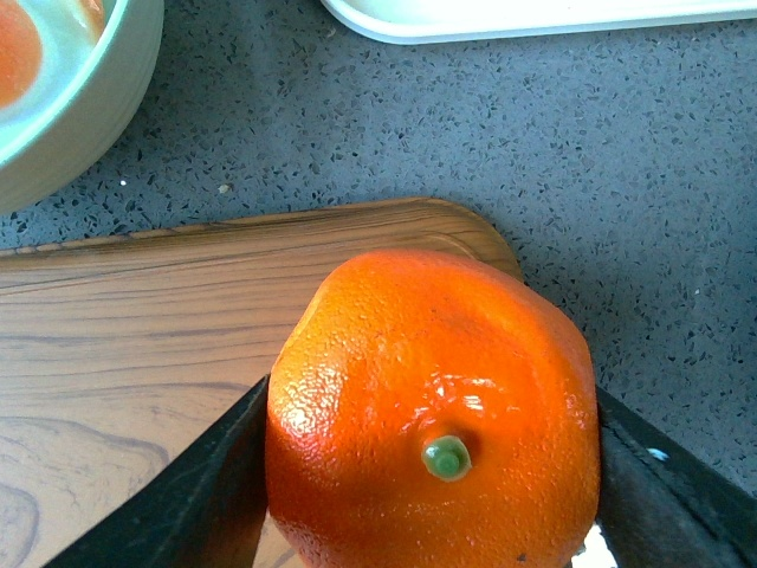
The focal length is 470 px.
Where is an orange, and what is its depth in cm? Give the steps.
Position in the image: (432, 437)
Endpoints: (267, 408), (595, 408)
Size in the image = 595 − 267 = 328 px
Physical size ≈ 5.6 cm
Distance from the camera = focal length × physical size / size in the image = 470 × 5.6 / 328 = 8.0 cm
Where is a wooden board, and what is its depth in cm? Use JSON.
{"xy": [135, 336], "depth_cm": 13.4}
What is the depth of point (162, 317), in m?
0.135
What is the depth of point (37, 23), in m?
0.131
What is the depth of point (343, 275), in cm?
8.9
